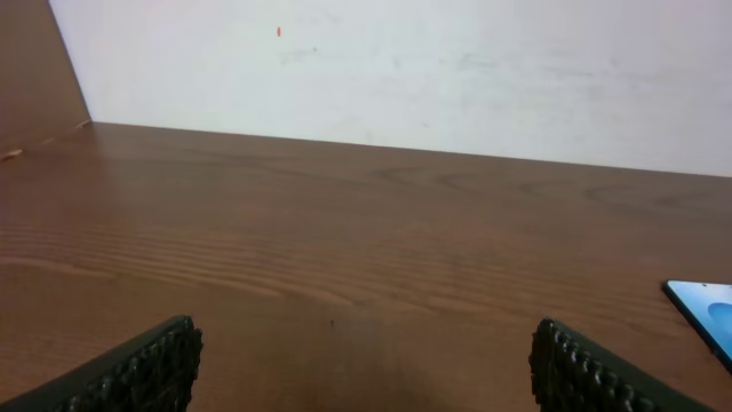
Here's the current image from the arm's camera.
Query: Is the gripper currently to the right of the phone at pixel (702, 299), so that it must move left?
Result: No.
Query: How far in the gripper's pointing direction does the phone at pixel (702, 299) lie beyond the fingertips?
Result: 0.197 metres.
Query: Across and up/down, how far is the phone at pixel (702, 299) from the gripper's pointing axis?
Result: Right 0.308 metres / down 0.153 metres.
